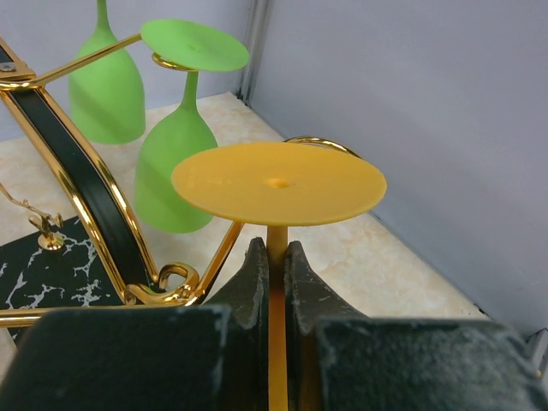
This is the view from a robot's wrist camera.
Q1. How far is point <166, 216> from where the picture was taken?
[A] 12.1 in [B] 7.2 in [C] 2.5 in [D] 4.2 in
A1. [A]

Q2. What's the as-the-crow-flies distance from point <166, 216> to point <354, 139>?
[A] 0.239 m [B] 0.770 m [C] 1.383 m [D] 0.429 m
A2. [D]

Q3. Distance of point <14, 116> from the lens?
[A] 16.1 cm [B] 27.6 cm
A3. [A]

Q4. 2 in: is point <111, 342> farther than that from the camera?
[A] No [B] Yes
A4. [A]

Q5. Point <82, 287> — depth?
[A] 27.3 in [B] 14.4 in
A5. [B]

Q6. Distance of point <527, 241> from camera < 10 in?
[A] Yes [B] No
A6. [B]

